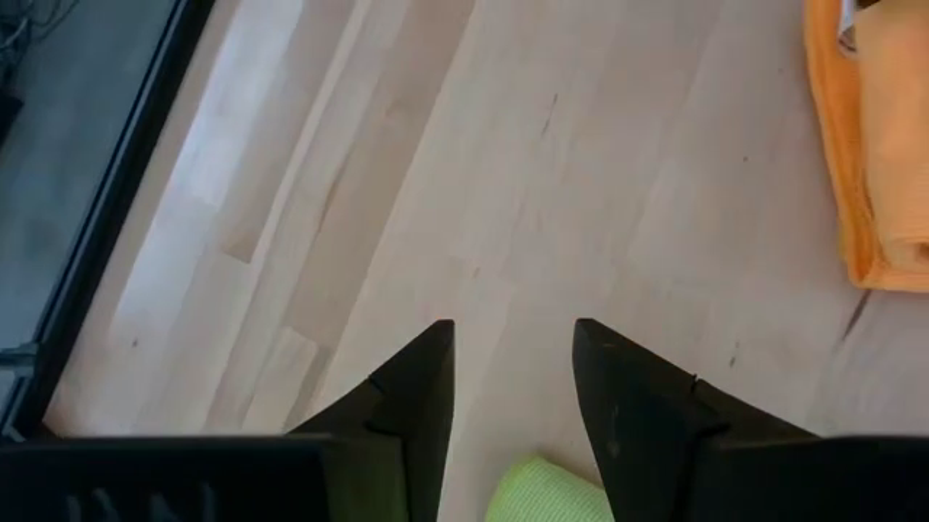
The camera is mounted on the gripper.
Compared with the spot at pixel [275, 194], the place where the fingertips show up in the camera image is lower.
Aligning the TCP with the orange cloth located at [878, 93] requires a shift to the right.
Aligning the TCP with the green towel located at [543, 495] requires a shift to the right.
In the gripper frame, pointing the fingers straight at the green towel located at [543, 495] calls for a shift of 2.3cm to the right and 11.1cm down.
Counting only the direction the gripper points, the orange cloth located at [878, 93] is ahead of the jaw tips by 11.9cm.
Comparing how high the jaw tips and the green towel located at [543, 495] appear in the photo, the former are higher.
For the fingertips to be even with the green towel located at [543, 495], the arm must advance 6.4cm.
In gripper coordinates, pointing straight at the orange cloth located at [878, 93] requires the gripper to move up.
